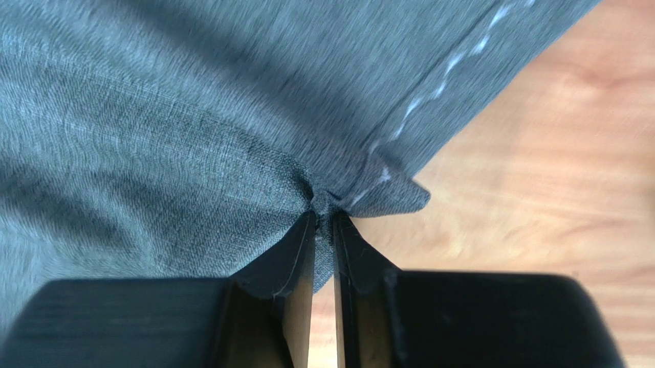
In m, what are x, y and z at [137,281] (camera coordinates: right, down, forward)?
(-0.020, 0.010, 0.035)

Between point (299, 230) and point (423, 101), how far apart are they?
71mm

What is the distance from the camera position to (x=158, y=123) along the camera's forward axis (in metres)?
0.13

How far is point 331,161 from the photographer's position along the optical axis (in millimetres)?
139

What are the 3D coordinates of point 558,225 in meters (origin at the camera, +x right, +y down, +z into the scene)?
(0.111, 0.020, 0.154)

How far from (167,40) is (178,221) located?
77 mm

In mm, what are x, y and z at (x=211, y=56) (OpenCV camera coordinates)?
(-43, -48, 125)

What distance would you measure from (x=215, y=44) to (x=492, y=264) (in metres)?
0.16

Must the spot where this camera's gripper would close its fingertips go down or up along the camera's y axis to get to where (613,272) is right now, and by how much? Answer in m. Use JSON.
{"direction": "down", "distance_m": 0.028}

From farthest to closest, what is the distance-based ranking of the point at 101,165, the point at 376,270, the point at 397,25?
1. the point at 101,165
2. the point at 397,25
3. the point at 376,270

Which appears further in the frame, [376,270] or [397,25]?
[397,25]

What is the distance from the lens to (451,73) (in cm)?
12.7

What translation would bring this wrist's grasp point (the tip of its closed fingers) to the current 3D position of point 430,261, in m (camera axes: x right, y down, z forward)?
(0.053, 0.022, 0.012)

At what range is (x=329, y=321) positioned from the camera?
175 millimetres

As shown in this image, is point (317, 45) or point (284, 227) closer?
point (317, 45)

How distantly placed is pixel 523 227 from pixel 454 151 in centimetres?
5.3

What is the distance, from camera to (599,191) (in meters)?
0.15

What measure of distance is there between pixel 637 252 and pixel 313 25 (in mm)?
186

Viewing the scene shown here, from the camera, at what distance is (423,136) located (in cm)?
13.6

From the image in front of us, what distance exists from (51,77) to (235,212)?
8.9 cm

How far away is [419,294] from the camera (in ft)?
0.11

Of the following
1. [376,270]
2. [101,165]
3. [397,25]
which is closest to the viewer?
[376,270]

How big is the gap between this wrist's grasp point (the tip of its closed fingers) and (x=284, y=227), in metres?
0.02

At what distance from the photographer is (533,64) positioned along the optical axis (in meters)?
0.13

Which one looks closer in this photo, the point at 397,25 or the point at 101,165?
the point at 397,25

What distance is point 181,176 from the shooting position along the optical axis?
0.14 metres

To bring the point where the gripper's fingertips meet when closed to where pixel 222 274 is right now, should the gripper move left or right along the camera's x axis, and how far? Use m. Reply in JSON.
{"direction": "left", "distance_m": 0.049}
